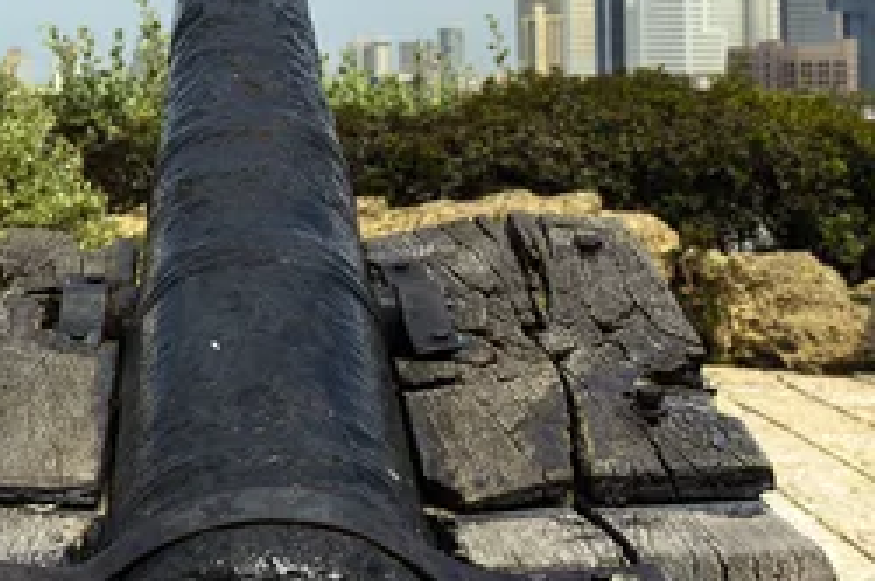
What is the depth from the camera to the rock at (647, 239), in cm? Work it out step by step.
Edges: (603, 212), (673, 276)
True size across the line of sight: about 41.4 cm
Size in the image = sqrt((673 - 603)^2 + (276 - 212)^2) = 95 px
Focal length: about 2090 px
Distance from the camera = focal length * true size / size in the image = 2090 * 41.4 / 95 = 910.8 cm
